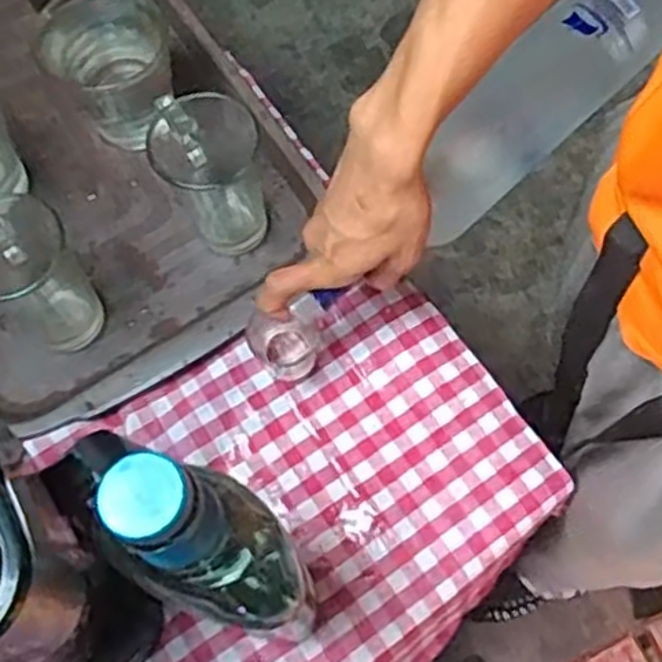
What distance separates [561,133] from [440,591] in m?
0.311

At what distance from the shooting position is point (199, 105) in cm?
57.4

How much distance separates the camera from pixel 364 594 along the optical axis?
1.830 ft

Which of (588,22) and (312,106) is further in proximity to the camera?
(312,106)

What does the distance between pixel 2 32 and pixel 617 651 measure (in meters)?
0.767

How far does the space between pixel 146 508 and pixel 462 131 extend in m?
0.344

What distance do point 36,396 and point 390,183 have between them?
29.9 cm

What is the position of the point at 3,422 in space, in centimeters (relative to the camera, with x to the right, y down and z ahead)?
(-21.7, 6.0, 59.4)

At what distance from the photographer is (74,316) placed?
0.636 metres

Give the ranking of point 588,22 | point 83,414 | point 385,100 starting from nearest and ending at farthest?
point 385,100, point 588,22, point 83,414

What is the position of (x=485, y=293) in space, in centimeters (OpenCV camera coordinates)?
(25.0, -6.1, 134.8)

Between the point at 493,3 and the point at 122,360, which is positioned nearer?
the point at 493,3

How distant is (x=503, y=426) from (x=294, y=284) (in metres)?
0.185

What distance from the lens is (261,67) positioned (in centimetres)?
152.3

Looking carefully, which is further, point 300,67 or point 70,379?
point 300,67

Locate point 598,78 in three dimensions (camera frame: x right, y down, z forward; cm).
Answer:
(17.6, -16.6, 53.8)

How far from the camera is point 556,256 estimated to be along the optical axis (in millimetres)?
1355

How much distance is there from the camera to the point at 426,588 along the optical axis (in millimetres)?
556

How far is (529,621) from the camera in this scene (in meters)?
1.191

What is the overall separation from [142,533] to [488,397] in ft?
1.156

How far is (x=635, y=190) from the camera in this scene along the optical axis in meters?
0.405

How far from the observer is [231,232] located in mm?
650

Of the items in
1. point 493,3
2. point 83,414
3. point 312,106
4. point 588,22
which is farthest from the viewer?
point 312,106
